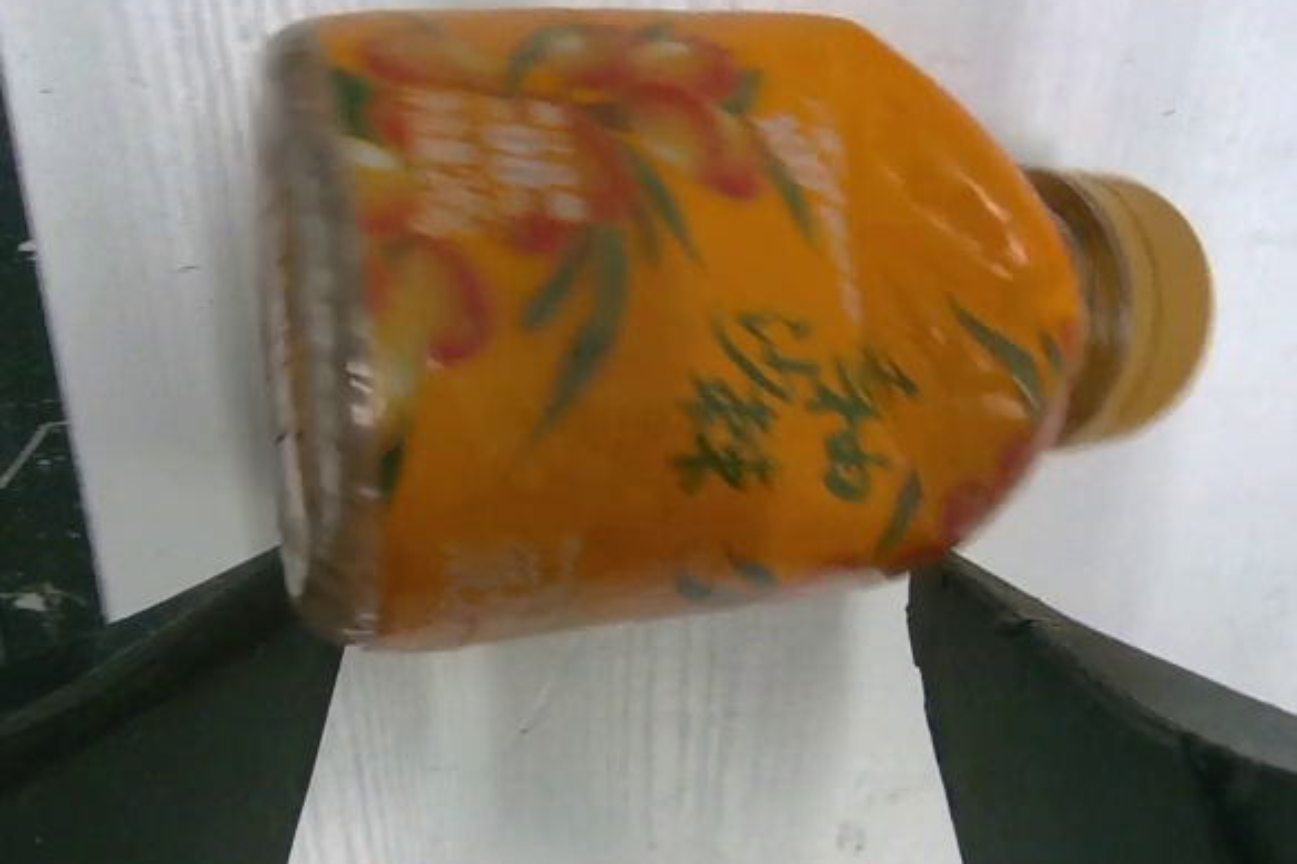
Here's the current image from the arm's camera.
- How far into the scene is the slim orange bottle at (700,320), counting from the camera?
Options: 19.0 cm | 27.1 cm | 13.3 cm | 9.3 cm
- 9.3 cm
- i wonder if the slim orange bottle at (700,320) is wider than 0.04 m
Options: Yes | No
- Yes
